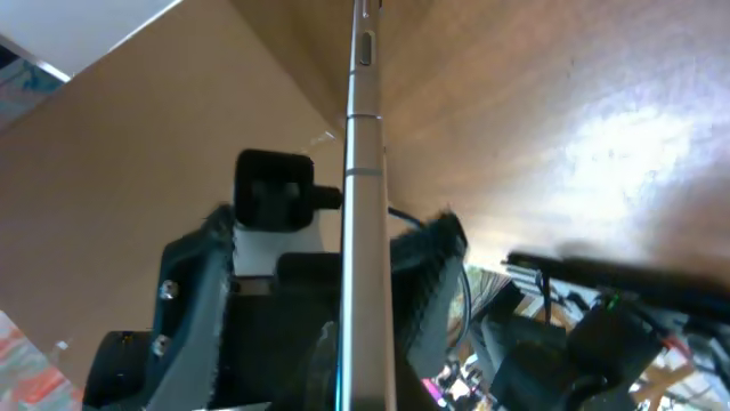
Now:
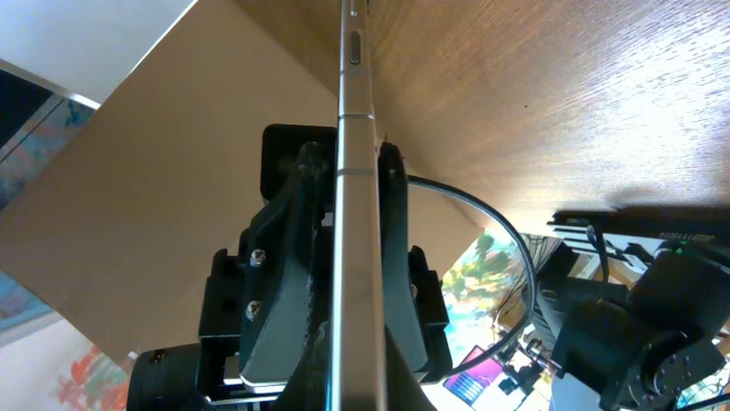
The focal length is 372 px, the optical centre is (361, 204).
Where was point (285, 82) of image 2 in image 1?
[269, 89]
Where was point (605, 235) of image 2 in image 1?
[551, 280]
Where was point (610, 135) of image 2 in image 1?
[565, 192]
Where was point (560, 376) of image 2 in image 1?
[495, 408]
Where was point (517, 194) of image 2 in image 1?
[477, 231]
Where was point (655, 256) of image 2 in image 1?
[591, 306]
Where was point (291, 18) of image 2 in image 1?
[285, 30]
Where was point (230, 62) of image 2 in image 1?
[217, 59]
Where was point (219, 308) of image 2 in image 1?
moved
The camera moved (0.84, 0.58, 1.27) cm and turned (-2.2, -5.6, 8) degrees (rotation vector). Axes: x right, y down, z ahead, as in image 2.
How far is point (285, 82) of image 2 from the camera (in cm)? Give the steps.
Same point in image 1: (269, 89)
Lens distortion: small
With the camera's turn undone = (269, 89) rotated by (2.2, 5.6, -8) degrees = (290, 87)
Parallax in x = 290 - 285 = 5 px, too small to triangulate
Depth ≈ 82.2 cm
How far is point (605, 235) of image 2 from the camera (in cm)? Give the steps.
Same point in image 1: (551, 280)
Lens distortion: small
With the camera's turn undone = (551, 280) rotated by (2.2, 5.6, -8) degrees = (606, 238)
Parallax in y = 238 - 235 = 3 px, too small to triangulate
Depth ≈ 40.5 cm
